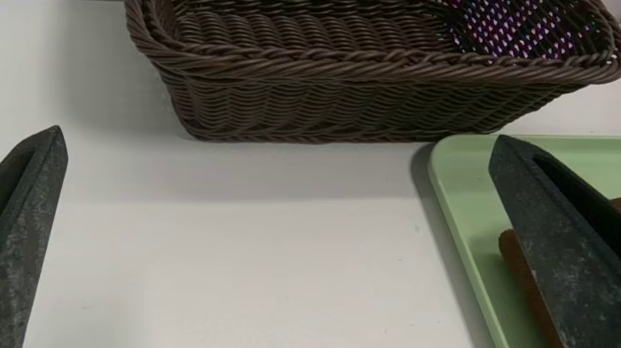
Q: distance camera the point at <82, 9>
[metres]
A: approx. 0.442m
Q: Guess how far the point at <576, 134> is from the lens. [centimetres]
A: approx. 46.4cm
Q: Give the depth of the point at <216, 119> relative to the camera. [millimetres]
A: approx. 349mm
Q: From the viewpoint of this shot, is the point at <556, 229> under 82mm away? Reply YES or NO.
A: NO
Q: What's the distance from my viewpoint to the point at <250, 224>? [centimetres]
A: approx. 34.3cm
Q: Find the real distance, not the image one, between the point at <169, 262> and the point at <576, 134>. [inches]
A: approx. 12.9in
